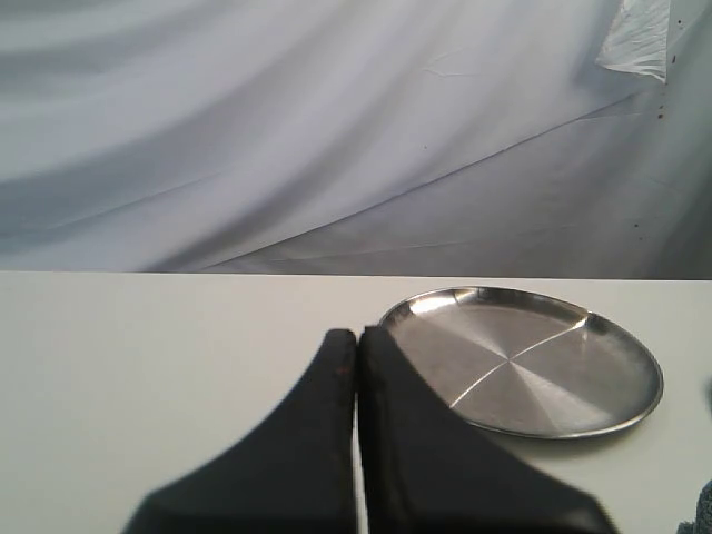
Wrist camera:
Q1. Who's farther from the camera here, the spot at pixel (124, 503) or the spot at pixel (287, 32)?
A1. the spot at pixel (287, 32)

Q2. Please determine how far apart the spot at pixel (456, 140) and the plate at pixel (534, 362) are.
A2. about 63.8 cm

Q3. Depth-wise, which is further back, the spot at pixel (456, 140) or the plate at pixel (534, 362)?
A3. the spot at pixel (456, 140)

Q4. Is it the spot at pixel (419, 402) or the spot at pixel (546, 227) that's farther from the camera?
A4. the spot at pixel (546, 227)

